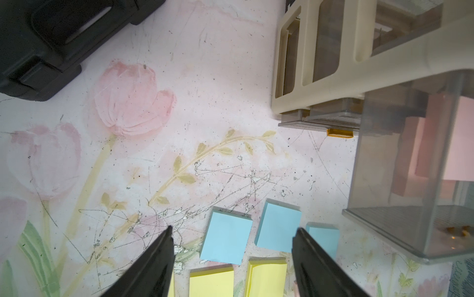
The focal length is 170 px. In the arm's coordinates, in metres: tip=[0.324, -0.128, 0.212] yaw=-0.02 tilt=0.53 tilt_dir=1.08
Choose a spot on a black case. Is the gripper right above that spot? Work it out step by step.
Black case: at (42, 54)
Spot straight below the gripper: (204, 176)
Gap right in the image ≈ -0.178 m
Gap up in the image ≈ 0.142 m
Image right, in the arm's axes = (cos(yaw), sin(yaw)) = (cos(-0.02), sin(-0.02)) = (1.000, -0.020)
Image up, in the arm's axes = (-sin(yaw), cos(yaw)) = (0.020, 1.000)
Move = gap right × image right + gap up × image up = -0.178 × (1.000, -0.020) + 0.142 × (0.020, 1.000) = (-0.175, 0.146) m
Target = tip + move = (0.324, -0.128) + (-0.175, 0.146) = (0.149, 0.018) m
Length of the move = √((-0.175)² + 0.146²) = 0.228 m
Lined up (within 0.02 m)? 0.228 ≥ 0.02, so no
